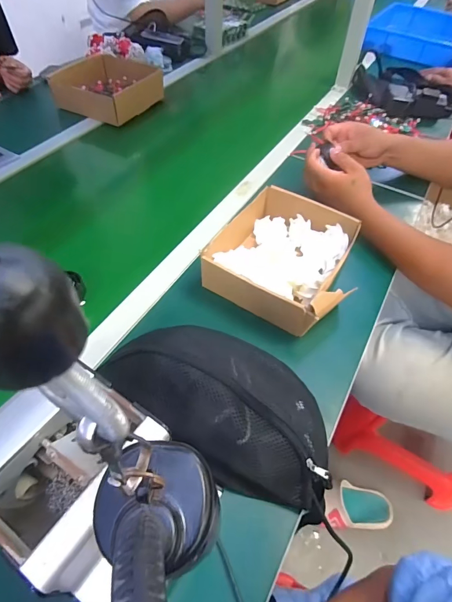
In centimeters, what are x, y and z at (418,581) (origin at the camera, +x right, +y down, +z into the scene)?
(14.4, 21.1, 27.1)

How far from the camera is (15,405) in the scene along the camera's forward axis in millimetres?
285

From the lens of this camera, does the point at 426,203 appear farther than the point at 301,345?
Yes

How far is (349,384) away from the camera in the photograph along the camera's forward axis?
1.549ft

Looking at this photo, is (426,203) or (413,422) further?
(426,203)

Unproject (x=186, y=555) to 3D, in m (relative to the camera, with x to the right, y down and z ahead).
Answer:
(-0.011, 0.071, 0.100)

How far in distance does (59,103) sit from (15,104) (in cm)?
23.0

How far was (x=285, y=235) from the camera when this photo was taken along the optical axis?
61.9 cm

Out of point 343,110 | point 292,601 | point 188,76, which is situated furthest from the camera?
point 188,76

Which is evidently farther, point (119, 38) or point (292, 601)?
point (119, 38)

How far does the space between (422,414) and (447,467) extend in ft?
2.411

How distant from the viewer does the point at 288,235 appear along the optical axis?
0.619 m

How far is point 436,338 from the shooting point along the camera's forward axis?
598mm

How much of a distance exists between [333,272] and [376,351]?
0.539ft

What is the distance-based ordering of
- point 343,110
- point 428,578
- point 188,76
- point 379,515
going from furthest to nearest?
point 188,76 > point 379,515 > point 343,110 > point 428,578

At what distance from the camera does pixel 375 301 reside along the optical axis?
56.3cm

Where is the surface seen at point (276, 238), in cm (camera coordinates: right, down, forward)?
(8.6, -10.7, 61.9)

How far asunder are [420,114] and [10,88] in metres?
1.034

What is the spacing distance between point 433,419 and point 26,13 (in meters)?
2.358

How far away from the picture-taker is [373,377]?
0.565 metres

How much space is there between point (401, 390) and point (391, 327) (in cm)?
10.7

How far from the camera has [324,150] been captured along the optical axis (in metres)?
0.666

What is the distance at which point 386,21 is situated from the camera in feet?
4.361
